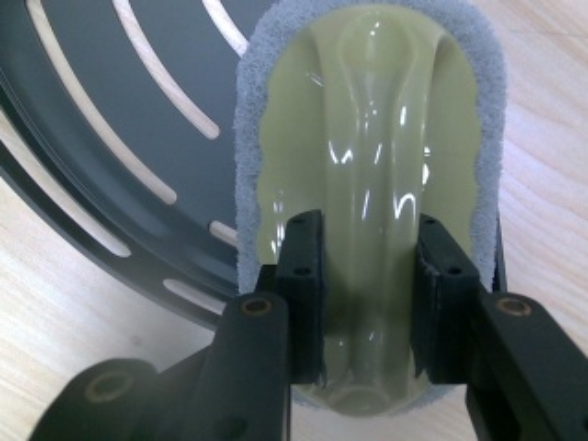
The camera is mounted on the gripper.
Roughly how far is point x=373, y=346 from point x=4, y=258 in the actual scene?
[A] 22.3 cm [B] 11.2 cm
A
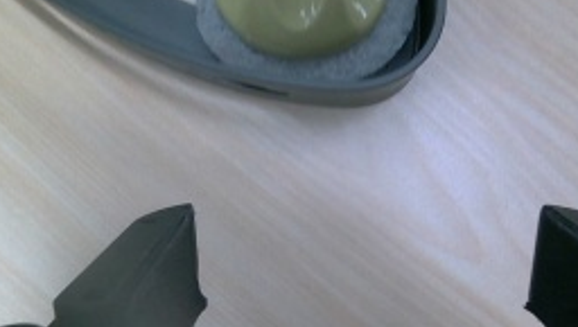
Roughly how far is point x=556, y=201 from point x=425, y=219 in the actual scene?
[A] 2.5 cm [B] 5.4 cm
B
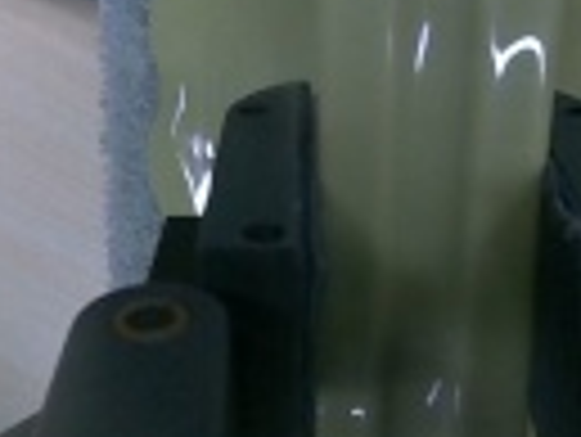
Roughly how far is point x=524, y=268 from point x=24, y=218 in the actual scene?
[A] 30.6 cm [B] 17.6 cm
B
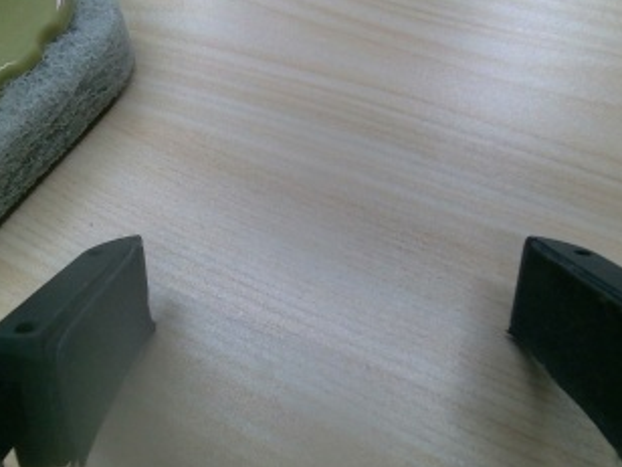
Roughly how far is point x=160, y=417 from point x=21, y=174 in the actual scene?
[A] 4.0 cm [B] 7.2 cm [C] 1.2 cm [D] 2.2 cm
B
